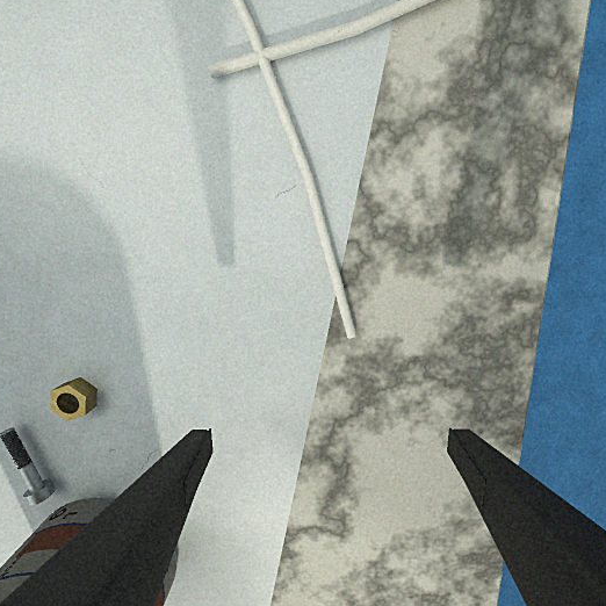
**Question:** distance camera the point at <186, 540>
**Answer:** 17.9 cm

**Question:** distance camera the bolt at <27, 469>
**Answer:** 16.5 cm

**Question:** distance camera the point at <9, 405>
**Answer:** 16.6 cm

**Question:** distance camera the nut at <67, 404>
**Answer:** 16.0 cm

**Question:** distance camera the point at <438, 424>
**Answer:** 16.0 cm

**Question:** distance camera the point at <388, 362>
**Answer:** 15.4 cm

